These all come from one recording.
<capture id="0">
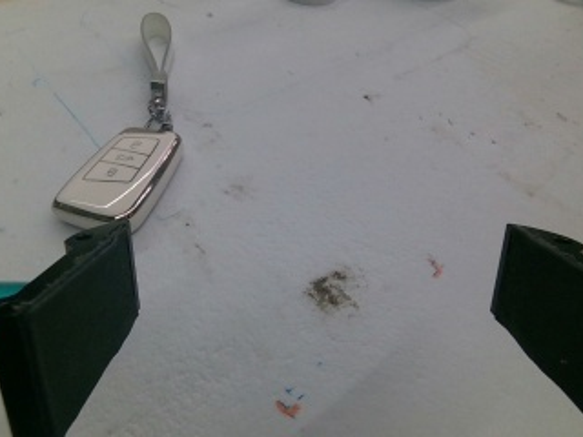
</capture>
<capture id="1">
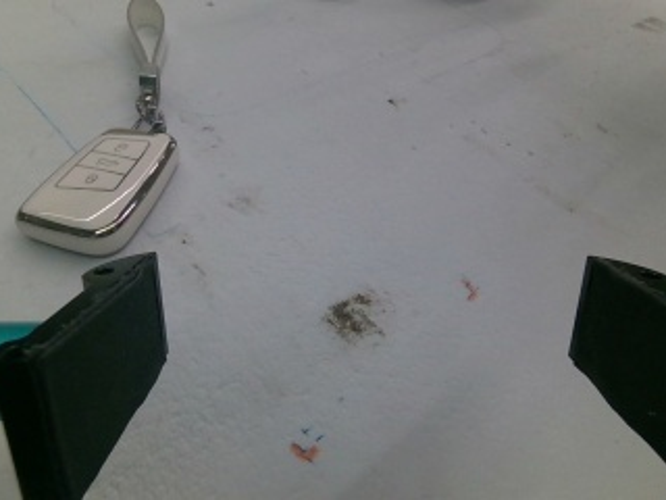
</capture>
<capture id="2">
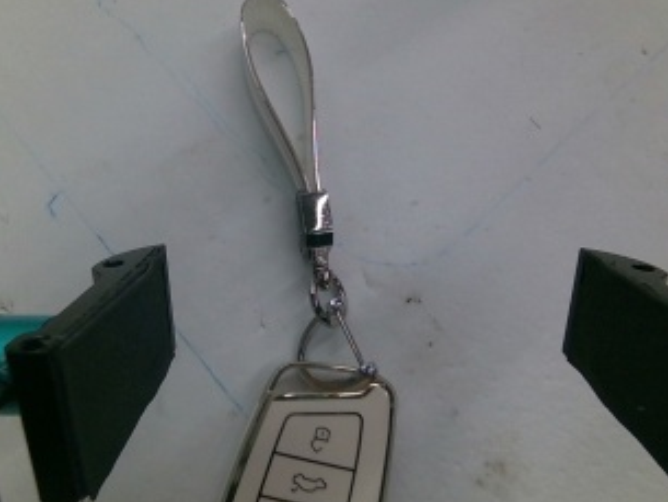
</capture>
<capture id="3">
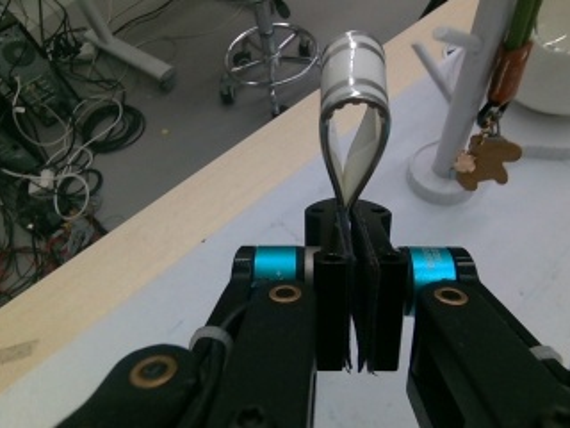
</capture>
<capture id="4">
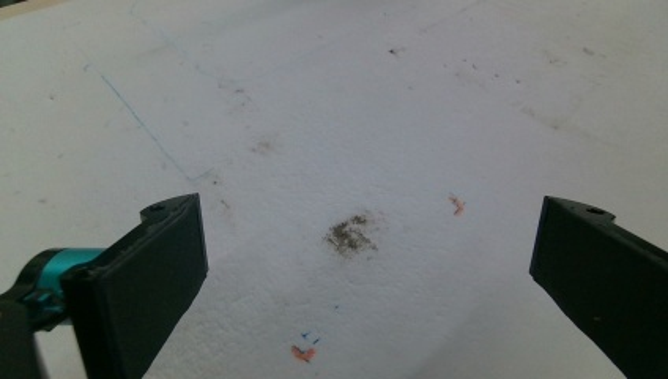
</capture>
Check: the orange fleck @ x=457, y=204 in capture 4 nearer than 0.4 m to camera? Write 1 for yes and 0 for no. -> 1
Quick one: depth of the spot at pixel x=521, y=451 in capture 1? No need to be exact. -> Approximately 0.16 m.
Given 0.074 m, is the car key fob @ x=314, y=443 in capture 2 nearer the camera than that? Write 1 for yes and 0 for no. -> 0
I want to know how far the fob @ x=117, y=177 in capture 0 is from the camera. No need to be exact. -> Approximately 0.18 m.
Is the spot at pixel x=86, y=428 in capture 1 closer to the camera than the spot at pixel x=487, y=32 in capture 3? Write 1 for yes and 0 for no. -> 1
